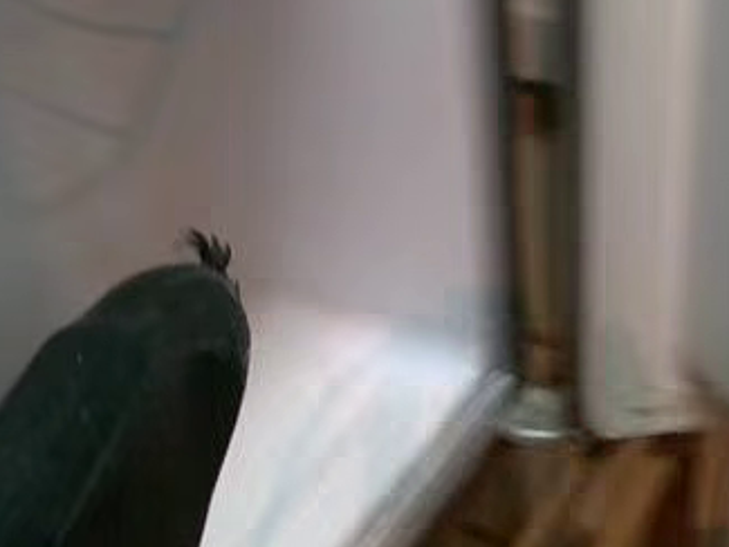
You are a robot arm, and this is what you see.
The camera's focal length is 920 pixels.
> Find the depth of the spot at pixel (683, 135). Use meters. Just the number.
0.261
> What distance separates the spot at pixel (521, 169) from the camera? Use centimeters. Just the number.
31.7
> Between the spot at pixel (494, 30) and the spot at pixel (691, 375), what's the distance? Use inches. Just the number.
5.3
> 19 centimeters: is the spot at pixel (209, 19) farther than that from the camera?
Yes.
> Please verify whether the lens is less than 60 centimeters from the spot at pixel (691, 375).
Yes.
